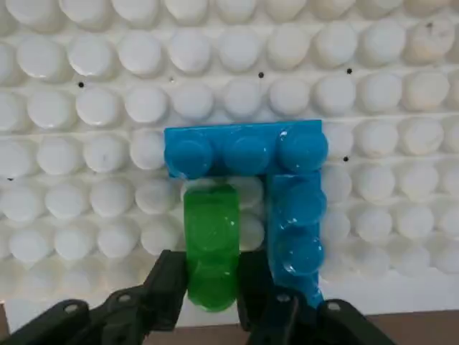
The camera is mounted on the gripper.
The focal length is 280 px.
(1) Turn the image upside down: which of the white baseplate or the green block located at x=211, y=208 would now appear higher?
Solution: the green block
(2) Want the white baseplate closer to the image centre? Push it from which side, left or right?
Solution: left
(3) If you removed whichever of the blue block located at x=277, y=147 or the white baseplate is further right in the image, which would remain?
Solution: the white baseplate
